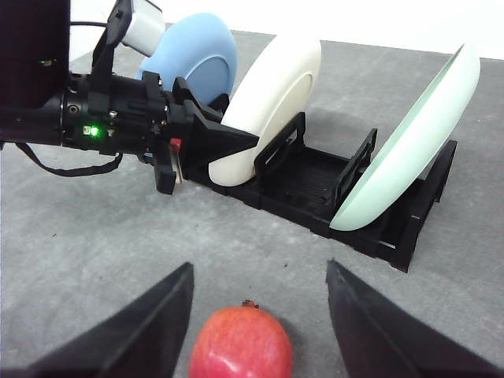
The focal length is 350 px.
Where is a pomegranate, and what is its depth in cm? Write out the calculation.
Location: (240, 342)
Endpoints: (197, 339), (289, 339)
Size in the image = 289 - 197 = 92 px
Real size: about 6.9 cm
Depth = focal length * real size / size in the image = 350 * 6.9 / 92 = 26.2 cm
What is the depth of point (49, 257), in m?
0.424
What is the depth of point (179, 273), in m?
0.114
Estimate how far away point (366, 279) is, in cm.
34.7
